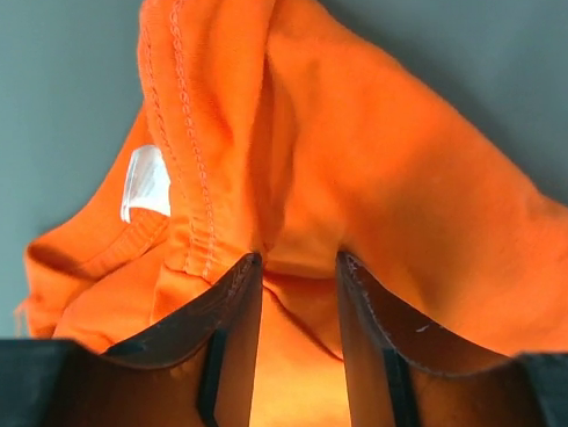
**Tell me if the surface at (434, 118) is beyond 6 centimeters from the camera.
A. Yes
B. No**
A

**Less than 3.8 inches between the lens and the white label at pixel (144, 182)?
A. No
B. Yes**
A

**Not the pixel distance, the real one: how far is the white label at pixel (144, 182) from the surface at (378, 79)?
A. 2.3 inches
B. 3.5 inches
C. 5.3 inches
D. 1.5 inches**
B

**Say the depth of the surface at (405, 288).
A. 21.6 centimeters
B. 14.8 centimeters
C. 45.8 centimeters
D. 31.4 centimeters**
B

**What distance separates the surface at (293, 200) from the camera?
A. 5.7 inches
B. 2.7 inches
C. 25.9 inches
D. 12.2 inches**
A

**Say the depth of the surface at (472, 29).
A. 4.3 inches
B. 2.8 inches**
A

